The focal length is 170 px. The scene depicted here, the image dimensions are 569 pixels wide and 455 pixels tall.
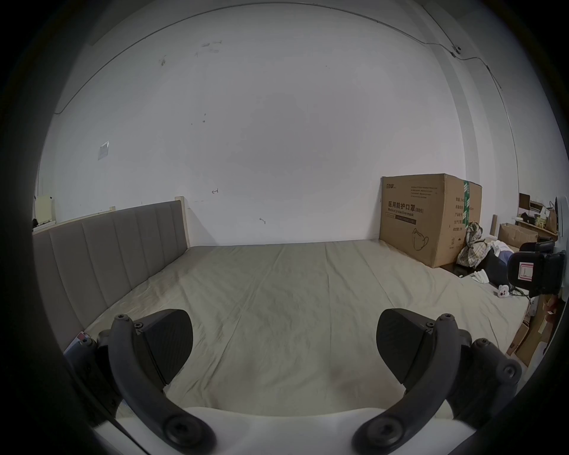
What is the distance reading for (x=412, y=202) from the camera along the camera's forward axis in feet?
2.719

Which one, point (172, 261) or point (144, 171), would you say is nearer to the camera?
point (172, 261)

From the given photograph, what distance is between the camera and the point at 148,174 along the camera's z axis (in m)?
1.021

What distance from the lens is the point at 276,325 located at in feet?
1.386

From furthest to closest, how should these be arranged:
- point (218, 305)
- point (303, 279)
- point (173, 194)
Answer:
1. point (173, 194)
2. point (303, 279)
3. point (218, 305)

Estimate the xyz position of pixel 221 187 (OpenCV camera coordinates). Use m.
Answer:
(-0.441, -0.283, 1.102)

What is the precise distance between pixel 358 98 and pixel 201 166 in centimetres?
130.6

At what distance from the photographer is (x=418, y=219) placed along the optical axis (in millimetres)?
783

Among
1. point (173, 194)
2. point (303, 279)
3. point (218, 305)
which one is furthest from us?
point (173, 194)

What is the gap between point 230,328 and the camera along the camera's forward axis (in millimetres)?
404

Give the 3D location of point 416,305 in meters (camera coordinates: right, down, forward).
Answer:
(0.448, 0.265, 0.416)

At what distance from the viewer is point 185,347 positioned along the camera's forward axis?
0.064m

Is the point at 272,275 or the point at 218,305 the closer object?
the point at 218,305

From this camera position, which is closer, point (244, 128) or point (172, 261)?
point (172, 261)

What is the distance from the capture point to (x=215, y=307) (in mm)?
495

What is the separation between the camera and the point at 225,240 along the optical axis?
3.888ft

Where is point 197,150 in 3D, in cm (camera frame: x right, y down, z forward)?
(-62.7, -56.2, 102.8)

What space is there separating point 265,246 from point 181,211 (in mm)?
655

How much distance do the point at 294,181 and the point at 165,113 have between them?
47.98 inches

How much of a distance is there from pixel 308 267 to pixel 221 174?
33.31 inches

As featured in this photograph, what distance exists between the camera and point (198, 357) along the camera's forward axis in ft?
0.947

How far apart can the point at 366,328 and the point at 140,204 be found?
5.442 feet

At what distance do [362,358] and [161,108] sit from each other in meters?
1.867
